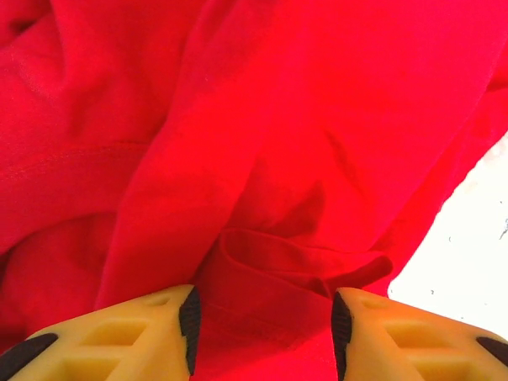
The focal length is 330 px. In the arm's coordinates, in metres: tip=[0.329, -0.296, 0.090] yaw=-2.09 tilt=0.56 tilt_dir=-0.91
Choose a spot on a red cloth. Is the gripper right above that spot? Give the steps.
Red cloth: pixel (277, 129)
Spot straight below the gripper: (249, 281)
Gap right in the picture ≈ 0.009 m
Gap up in the picture ≈ 0.055 m
Picture right, in the arm's axes = (cos(yaw), sin(yaw)) = (cos(-2.09), sin(-2.09)) = (-0.496, -0.868)
Picture up, in the arm's axes = (-sin(yaw), cos(yaw)) = (0.868, -0.496)
Move = gap right · picture right + gap up · picture up = 0.009 · (-0.496, -0.868) + 0.055 · (0.868, -0.496) = (0.043, -0.035) m
New position = tip + move = (0.329, -0.296) + (0.043, -0.035) = (0.372, -0.331) m
Distance to move = √(0.043² + (-0.035)²) = 0.055 m
Lined up (within 0.02 m)? 0.055 ≥ 0.02, so no
